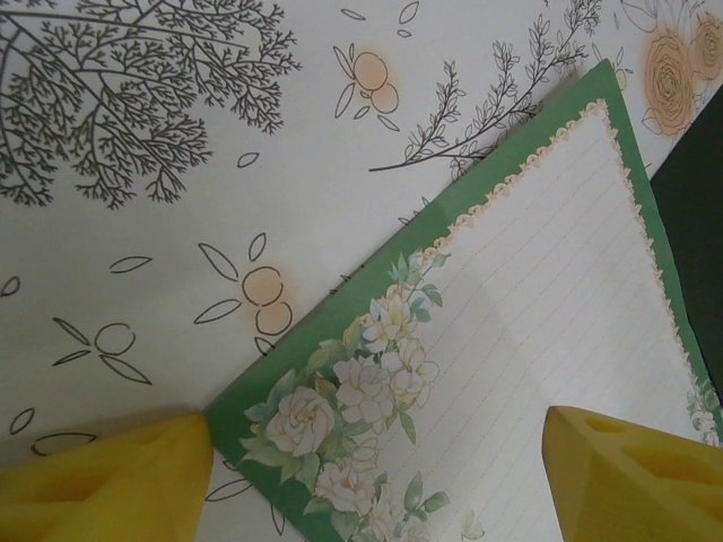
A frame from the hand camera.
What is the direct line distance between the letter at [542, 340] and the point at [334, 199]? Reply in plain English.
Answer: Roughly 0.091 m.
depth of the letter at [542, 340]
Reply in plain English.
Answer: Roughly 0.152 m.
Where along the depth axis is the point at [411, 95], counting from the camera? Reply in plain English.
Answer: The camera is 0.121 m from the point at [411, 95].
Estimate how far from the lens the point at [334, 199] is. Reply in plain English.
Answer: 0.110 m, roughly.
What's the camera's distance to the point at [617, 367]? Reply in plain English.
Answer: Looks like 0.176 m.
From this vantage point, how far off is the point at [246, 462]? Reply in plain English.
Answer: Around 0.101 m.
